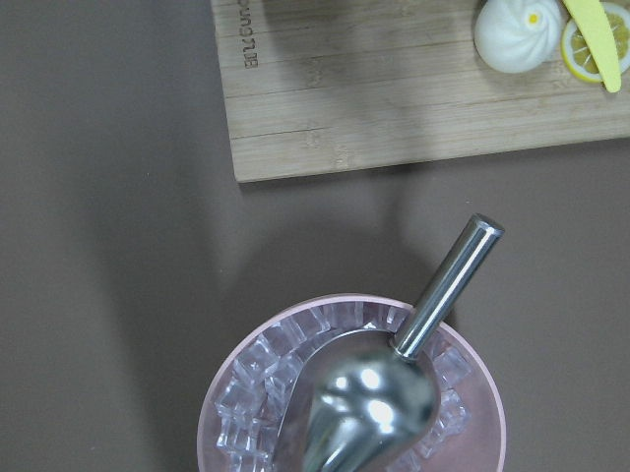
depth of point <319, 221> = 37.1 cm
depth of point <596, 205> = 37.3 cm
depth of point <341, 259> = 37.5 cm
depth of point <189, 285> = 37.5 cm
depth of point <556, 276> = 37.9 cm
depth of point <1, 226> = 36.8 cm
